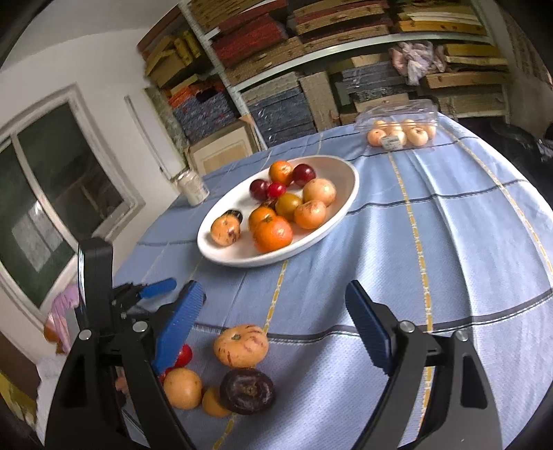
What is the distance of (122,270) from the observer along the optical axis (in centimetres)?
43.7

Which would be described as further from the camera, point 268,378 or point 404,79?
point 404,79

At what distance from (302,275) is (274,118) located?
1324mm

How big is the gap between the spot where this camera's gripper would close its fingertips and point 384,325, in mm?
73

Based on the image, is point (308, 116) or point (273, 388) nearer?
point (273, 388)

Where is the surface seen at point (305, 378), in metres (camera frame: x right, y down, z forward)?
(0.024, 0.113, 0.129)

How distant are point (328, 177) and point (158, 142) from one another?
1.566m

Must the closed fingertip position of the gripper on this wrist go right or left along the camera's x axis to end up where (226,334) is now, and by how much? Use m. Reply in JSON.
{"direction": "left", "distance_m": 0.042}

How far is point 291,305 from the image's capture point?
200mm

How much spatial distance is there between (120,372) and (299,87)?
146.1 cm

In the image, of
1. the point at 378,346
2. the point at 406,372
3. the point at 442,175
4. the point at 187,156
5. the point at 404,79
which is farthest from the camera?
the point at 187,156

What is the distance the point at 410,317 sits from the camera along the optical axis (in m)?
0.134

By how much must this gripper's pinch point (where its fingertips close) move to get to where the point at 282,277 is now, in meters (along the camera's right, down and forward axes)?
(0.009, 0.019, 0.104)

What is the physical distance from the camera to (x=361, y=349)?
5.33 inches

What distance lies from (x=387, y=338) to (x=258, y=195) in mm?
319

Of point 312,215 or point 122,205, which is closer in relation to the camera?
point 312,215

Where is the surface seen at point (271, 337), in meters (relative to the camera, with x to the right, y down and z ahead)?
(-0.002, 0.102, 0.180)

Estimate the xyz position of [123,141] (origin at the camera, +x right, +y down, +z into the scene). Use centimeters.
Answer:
(-107.5, -62.0, 115.2)

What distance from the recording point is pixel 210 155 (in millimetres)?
1476

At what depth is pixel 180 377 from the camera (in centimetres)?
14.5

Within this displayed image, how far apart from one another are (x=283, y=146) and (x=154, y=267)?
0.486 meters

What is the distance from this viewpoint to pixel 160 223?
56.7cm

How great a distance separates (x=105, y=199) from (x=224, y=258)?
1432 millimetres

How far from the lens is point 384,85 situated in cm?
89.9

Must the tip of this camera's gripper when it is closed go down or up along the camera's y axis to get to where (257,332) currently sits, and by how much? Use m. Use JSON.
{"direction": "down", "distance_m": 0.050}

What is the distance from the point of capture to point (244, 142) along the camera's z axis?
1341 millimetres

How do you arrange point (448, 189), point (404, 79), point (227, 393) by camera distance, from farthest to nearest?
point (404, 79) > point (448, 189) > point (227, 393)
